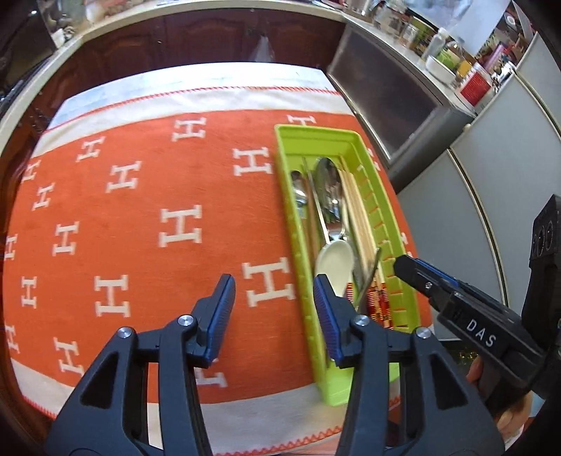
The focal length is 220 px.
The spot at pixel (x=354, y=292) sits 219 millimeters from the camera.
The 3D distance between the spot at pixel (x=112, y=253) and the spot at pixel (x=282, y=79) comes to 428 millimeters.
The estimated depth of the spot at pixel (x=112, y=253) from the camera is 190 millimeters.
